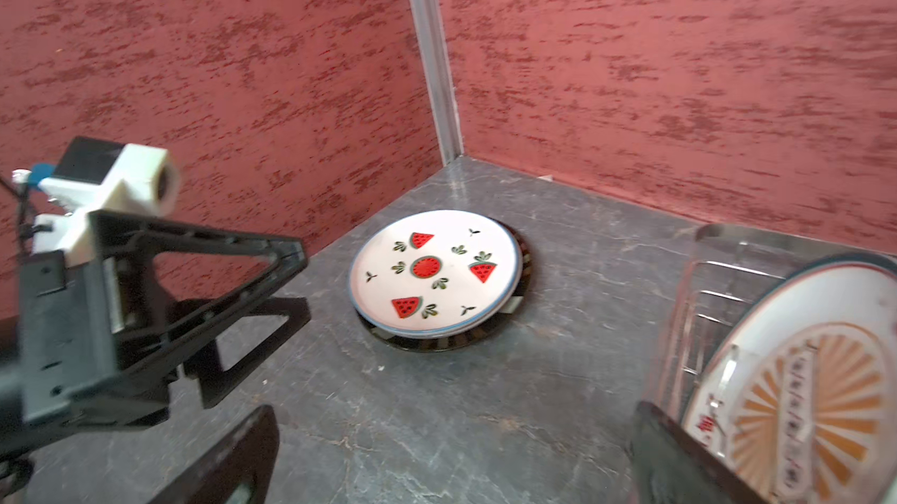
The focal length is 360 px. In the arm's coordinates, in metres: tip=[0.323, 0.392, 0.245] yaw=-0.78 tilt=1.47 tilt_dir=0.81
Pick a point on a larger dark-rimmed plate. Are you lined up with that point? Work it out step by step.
Larger dark-rimmed plate: at (429, 343)
Going straight down, the gripper lands: below the picture
Gap right in the picture ≈ -0.056 m
Gap up in the picture ≈ 0.198 m
Picture right, in the arm's axes = (cos(yaw), sin(yaw)) = (cos(-0.78), sin(-0.78)) = (0.711, -0.703)
Picture up, in the arm's axes = (-sin(yaw), cos(yaw)) = (0.703, 0.711)
Move = gap right * picture right + gap up * picture up = -0.056 * (0.711, -0.703) + 0.198 * (0.703, 0.711) = (0.099, 0.180) m
Target = tip + move = (0.323, 0.392) + (0.099, 0.180) = (0.422, 0.572) m
Length of the move = sqrt(0.099^2 + 0.180^2) = 0.205 m
Lined up (within 0.02 m)? 0.205 >= 0.02, so no
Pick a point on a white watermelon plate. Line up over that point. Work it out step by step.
White watermelon plate: at (435, 273)
Going straight down, the gripper lands: below the picture
Gap right in the picture ≈ -0.049 m
Gap up in the picture ≈ 0.289 m
Picture right, in the arm's axes = (cos(yaw), sin(yaw)) = (cos(-0.78), sin(-0.78)) = (0.711, -0.703)
Picture up, in the arm's axes = (-sin(yaw), cos(yaw)) = (0.703, 0.711)
Move = gap right * picture right + gap up * picture up = -0.049 * (0.711, -0.703) + 0.289 * (0.703, 0.711) = (0.168, 0.240) m
Target = tip + move = (0.323, 0.392) + (0.168, 0.240) = (0.491, 0.632) m
Length of the move = sqrt(0.168^2 + 0.240^2) = 0.293 m
Lined up to begin with (within 0.02 m)? 0.293 >= 0.02, so no
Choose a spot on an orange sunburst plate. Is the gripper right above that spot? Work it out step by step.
Orange sunburst plate: at (828, 411)
Going straight down, the gripper lands: below the picture
Gap right in the picture ≈ 0.171 m
Gap up in the picture ≈ 0.047 m
Picture right, in the arm's axes = (cos(yaw), sin(yaw)) = (cos(-0.78), sin(-0.78)) = (0.711, -0.703)
Picture up, in the arm's axes = (-sin(yaw), cos(yaw)) = (0.703, 0.711)
Move = gap right * picture right + gap up * picture up = 0.171 * (0.711, -0.703) + 0.047 * (0.703, 0.711) = (0.155, -0.087) m
Target = tip + move = (0.323, 0.392) + (0.155, -0.087) = (0.478, 0.305) m
Length of the move = sqrt(0.155^2 + (-0.087)^2) = 0.178 m
Lined up (within 0.02 m)? 0.178 >= 0.02, so no
